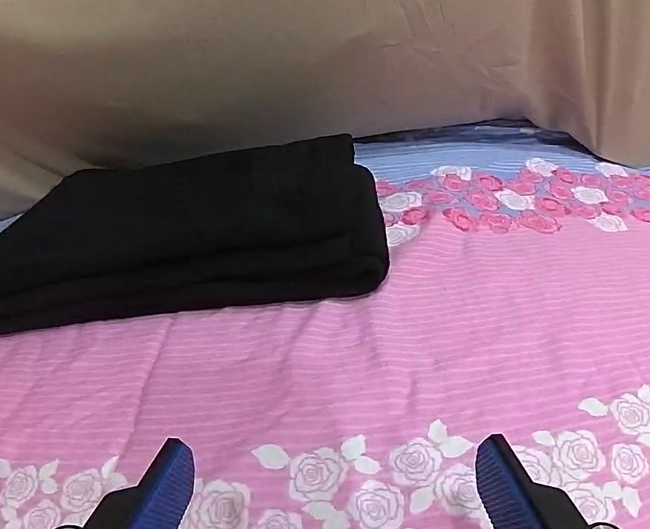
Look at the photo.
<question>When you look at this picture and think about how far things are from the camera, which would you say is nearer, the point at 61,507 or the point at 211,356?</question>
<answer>The point at 61,507.</answer>
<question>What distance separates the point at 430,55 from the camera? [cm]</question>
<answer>Approx. 39.9 cm.</answer>
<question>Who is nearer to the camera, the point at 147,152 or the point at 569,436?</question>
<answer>The point at 569,436.</answer>
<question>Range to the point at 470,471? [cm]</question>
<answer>Approx. 16.1 cm.</answer>
